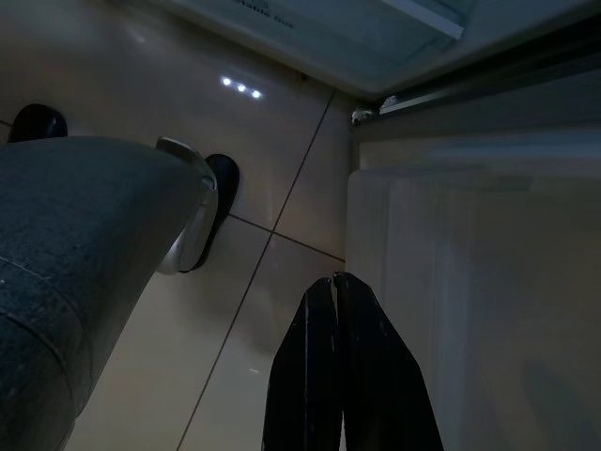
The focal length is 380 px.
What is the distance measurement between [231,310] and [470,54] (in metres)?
0.522

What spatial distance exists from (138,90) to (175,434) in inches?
23.35

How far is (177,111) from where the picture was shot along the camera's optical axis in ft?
1.929

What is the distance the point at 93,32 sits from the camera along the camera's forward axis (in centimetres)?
55.1

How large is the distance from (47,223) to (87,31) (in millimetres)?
579

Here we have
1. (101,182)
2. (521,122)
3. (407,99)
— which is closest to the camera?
(101,182)

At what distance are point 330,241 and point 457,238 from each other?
0.344 meters

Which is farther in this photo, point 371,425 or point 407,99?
point 407,99

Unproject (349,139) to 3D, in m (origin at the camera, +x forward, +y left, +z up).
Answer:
(0.626, -0.083, 0.134)

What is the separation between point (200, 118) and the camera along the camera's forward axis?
59.4 cm

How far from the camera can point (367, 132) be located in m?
0.551

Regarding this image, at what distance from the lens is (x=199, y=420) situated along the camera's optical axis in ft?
2.194

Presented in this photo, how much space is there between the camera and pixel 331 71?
545 millimetres

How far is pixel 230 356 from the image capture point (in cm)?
66.2

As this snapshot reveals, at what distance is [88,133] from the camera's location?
0.579 metres

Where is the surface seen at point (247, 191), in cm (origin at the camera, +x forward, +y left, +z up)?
(62.6, 8.8, 4.8)

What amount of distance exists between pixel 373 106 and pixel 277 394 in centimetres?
56.7

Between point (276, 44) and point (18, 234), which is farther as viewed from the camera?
point (276, 44)

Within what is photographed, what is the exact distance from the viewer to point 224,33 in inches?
21.26

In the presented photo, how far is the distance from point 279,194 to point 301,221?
6.1 cm

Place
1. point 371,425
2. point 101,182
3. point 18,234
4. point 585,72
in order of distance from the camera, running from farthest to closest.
point 585,72 → point 101,182 → point 18,234 → point 371,425

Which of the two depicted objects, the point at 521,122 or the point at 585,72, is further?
the point at 521,122

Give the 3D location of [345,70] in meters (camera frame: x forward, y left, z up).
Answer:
(0.528, -0.063, 0.210)
